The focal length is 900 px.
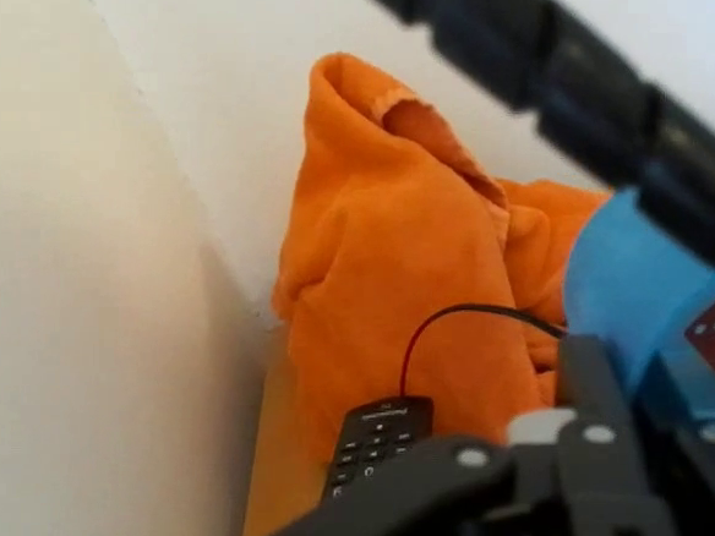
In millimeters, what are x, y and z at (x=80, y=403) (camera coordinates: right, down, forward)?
(-149, 74, 499)

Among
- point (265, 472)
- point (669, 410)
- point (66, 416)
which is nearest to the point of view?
point (669, 410)

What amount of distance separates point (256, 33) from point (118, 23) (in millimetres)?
103

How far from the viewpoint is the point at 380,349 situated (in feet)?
1.613

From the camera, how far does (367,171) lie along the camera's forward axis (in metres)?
0.530

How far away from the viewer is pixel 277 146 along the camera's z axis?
749mm

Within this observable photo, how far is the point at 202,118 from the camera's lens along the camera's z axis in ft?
2.425

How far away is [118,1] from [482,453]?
65.0 centimetres

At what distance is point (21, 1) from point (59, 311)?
21.1 cm

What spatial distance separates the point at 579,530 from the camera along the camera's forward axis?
94 millimetres

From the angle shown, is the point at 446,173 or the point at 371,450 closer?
the point at 371,450

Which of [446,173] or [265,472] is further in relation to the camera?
[265,472]

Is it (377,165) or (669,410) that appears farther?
(377,165)

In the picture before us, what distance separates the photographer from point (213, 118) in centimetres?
73.9

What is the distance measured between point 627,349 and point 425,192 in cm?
35.7

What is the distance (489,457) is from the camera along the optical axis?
118 millimetres

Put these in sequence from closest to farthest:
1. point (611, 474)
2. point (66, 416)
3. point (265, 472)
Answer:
point (611, 474) < point (66, 416) < point (265, 472)

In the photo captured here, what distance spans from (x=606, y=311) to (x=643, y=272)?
0.45 inches

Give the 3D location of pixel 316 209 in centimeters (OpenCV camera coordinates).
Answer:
(-2.4, -3.5, 54.3)

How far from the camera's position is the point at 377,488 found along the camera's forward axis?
0.112 m

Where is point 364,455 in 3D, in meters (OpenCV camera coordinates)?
(0.004, 0.094, 0.446)

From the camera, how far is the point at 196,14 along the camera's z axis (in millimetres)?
702

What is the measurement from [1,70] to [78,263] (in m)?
0.117
